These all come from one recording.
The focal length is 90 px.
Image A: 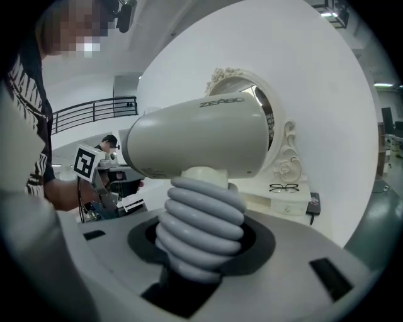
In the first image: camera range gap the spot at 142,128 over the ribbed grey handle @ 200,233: 0.034 metres
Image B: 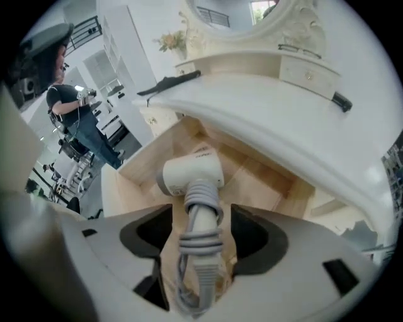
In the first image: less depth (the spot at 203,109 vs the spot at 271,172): the spot at 203,109
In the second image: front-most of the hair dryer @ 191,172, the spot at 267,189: the hair dryer @ 191,172
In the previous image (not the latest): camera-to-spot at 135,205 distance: 1.057 metres
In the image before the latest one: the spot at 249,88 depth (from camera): 0.415 metres
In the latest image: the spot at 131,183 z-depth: 0.205 metres
